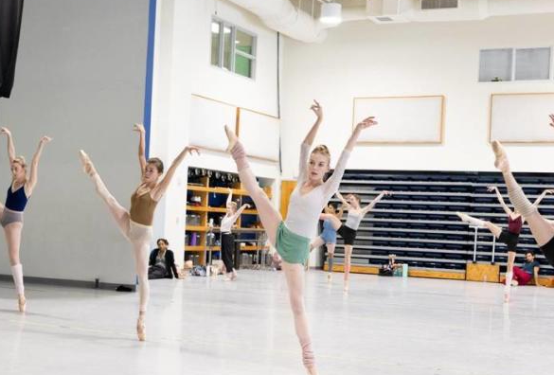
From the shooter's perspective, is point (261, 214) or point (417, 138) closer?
point (261, 214)

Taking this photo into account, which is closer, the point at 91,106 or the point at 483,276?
the point at 91,106

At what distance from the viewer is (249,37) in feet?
71.3

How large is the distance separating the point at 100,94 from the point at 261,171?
908 cm

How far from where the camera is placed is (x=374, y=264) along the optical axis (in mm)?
22622

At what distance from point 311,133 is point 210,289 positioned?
28.1 feet

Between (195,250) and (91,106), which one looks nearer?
(91,106)

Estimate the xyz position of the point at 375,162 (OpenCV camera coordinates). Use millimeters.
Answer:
(2664, -673, 22621)

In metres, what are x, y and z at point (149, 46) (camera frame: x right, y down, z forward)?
(-2.02, -2.22, 12.92)

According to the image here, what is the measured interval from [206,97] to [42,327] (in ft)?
38.0

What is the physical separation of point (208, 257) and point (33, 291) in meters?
8.05

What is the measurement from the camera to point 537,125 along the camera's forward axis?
2113 cm

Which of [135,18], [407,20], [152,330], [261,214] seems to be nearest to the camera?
[261,214]

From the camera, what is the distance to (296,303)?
5712mm

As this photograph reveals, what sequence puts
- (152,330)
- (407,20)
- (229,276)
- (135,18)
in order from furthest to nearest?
1. (407,20)
2. (229,276)
3. (135,18)
4. (152,330)

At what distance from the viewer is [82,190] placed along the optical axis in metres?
13.4

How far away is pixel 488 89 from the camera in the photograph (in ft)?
71.3

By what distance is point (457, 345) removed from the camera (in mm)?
8553

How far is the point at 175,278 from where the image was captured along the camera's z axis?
642 inches

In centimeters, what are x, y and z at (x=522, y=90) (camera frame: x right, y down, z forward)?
(616, -243, 2140)

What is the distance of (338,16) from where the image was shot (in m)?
18.9

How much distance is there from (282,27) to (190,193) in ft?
16.1

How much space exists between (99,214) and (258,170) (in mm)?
8848
